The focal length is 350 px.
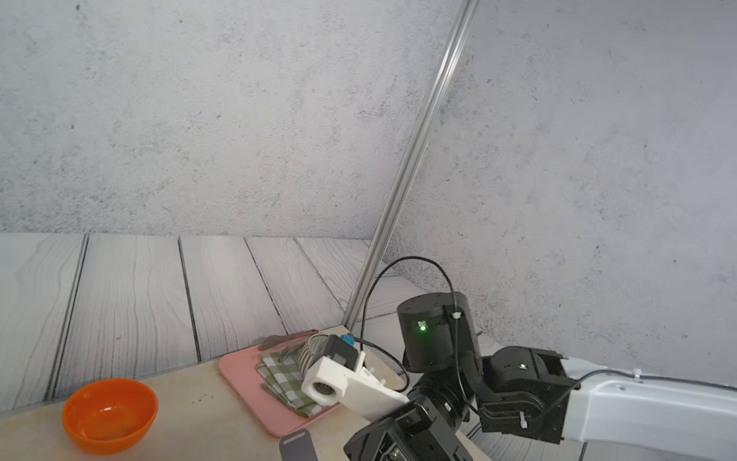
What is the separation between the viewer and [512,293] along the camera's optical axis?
76.9cm

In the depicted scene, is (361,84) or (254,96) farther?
(361,84)

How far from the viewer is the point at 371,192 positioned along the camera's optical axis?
902 millimetres

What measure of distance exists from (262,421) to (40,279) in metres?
0.381

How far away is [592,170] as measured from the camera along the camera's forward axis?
688 millimetres

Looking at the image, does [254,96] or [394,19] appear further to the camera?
[394,19]

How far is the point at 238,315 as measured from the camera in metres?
0.710

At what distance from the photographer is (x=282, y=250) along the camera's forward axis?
0.755 meters

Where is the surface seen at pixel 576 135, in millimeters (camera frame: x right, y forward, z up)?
(385, 707, 161)

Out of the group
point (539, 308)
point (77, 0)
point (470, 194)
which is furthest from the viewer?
point (470, 194)

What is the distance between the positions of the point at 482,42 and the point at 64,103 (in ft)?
2.471

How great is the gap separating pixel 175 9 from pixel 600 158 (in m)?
0.714

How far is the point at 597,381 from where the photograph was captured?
299mm

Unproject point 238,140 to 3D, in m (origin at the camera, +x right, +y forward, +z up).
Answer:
(-0.224, 0.623, 0.141)

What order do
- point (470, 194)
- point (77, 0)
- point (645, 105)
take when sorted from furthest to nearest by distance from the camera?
1. point (470, 194)
2. point (645, 105)
3. point (77, 0)

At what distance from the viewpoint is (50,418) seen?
450 mm

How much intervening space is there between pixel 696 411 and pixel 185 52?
68.3 centimetres

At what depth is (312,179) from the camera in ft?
2.499

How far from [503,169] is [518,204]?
7.8 cm

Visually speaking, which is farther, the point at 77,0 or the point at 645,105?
the point at 645,105

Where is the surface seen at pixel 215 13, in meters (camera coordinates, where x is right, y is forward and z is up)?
(-0.216, 0.531, 0.281)

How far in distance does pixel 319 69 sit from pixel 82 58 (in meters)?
0.355

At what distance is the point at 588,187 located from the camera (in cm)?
69.1
